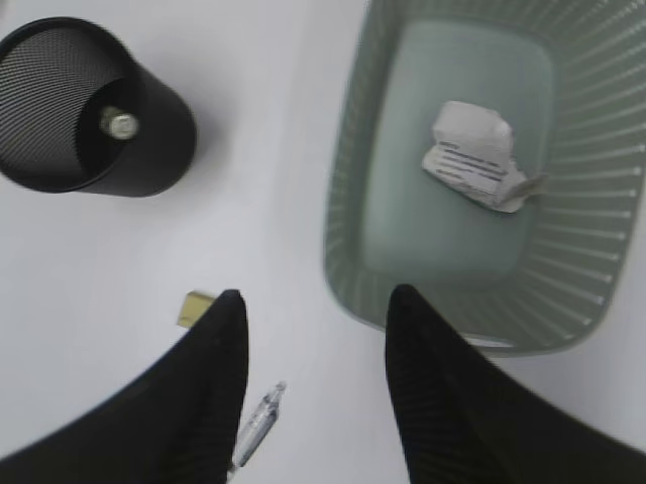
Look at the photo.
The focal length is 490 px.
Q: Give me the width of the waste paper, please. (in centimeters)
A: 5.0
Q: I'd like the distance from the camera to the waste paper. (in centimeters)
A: 30.3
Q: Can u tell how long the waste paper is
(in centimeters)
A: 7.4
